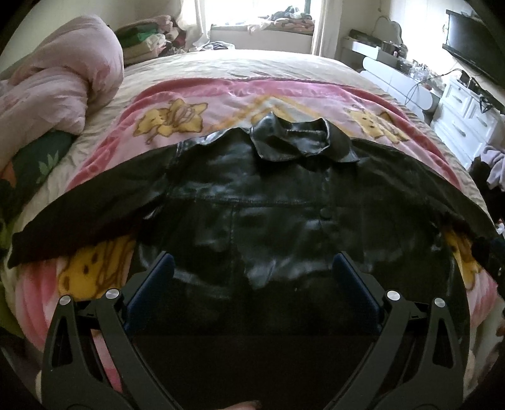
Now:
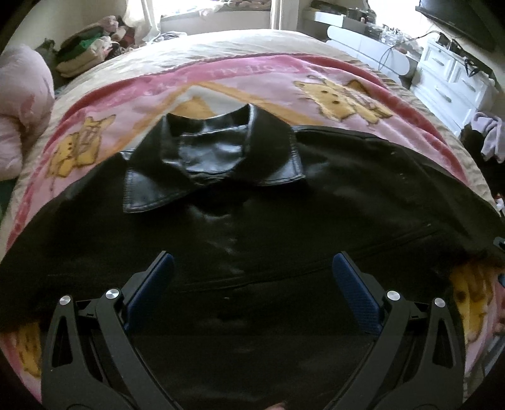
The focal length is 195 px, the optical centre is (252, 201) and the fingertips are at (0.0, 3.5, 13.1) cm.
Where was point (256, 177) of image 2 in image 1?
[333, 157]
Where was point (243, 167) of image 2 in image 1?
[327, 151]
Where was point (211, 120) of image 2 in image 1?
[296, 124]
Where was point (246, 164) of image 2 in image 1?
[328, 149]
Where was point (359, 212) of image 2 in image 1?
[385, 182]
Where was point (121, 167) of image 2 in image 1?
[244, 136]
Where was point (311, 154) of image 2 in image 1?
[360, 152]
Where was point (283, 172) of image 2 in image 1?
[347, 157]
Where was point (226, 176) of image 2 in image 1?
[319, 153]
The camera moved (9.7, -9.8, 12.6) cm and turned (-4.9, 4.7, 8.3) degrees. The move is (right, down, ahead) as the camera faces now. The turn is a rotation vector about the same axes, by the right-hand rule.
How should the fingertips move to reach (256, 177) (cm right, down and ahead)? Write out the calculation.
Match in image 1: (333, 157)
Lens distortion: too large to triangulate
Depth ≈ 18.6 cm
Right of the camera = (x − centre x) × depth / focal length = (256 − 252) × 18.6 / 195 = 0.4 cm
Down from the camera = (y − centre y) × depth / focal length = (177 − 201) × 18.6 / 195 = -2.3 cm
Offset = (right, down, depth) − fingertips = (0.4, -2.3, 18.6) − (0.0, 3.5, 13.1) = (0.4, -5.8, 5.5) cm
Would closing now pinch that exact spot? no
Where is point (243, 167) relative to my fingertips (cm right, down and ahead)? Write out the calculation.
Match in image 1: (327, 151)
Lens distortion: too large to triangulate
Depth ≈ 18.6 cm
Right of the camera = (x − centre x) × depth / focal length = (243 − 252) × 18.6 / 195 = -0.9 cm
Down from the camera = (y − centre y) × depth / focal length = (167 − 201) × 18.6 / 195 = -3.2 cm
Offset = (right, down, depth) − fingertips = (-0.9, -3.2, 18.6) − (0.0, 3.5, 13.1) = (-0.9, -6.7, 5.5) cm
Would closing now pinch that exact spot? no
